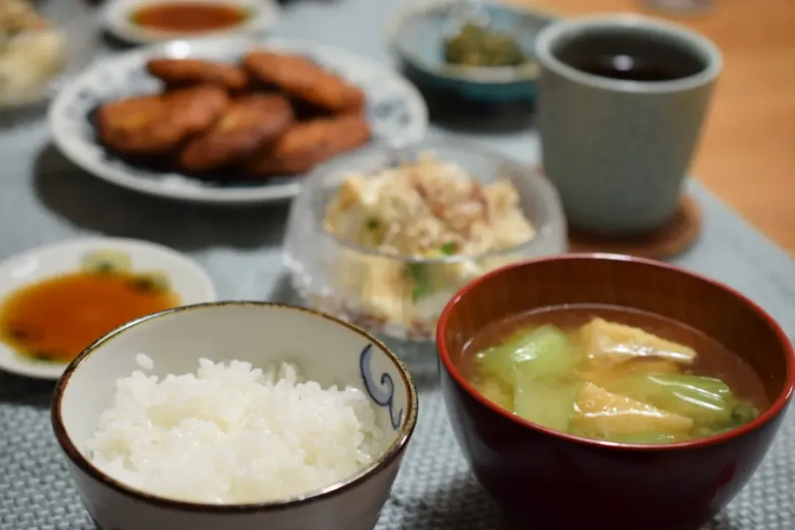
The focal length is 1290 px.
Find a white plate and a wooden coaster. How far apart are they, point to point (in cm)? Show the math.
White plate: pixel (132, 79), depth ≈ 68.9 cm
Wooden coaster: pixel (648, 241), depth ≈ 60.1 cm
Difference in the image plane ≈ 27.3 cm
Depth difference = 68.9 - 60.1 = 8.8 cm
Straight-line distance = √(difference in the image plane² + depth difference²) = √(27.3² + 8.8²) = 28.7 cm
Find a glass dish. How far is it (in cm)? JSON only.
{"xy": [359, 266], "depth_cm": 51.2}
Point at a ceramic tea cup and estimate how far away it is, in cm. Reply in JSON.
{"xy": [622, 116], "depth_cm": 56.6}
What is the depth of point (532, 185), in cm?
56.7
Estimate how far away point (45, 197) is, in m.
0.612
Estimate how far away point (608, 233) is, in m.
0.600
